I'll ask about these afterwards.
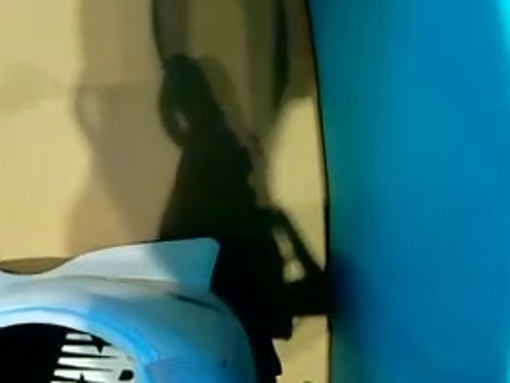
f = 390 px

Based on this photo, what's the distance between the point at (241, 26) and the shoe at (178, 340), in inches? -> 6.2 inches.
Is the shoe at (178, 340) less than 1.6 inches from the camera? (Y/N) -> N.
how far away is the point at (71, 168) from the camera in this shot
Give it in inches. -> 7.1 inches.
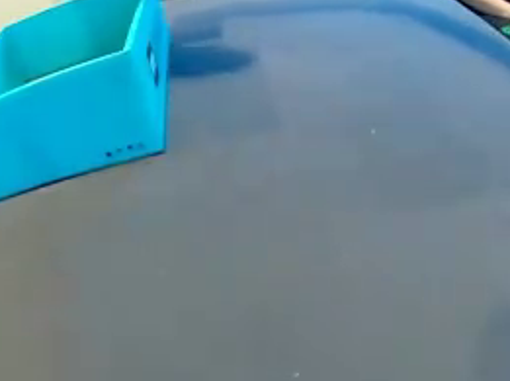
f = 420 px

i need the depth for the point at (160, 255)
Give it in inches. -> 14.8 inches.
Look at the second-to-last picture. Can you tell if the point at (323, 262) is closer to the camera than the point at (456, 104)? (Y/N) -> N.
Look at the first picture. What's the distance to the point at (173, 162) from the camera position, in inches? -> 7.3 inches.
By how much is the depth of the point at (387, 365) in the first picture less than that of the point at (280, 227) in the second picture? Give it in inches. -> 10.1 inches.
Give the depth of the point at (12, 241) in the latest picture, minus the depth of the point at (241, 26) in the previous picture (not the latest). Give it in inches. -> 9.1 inches.
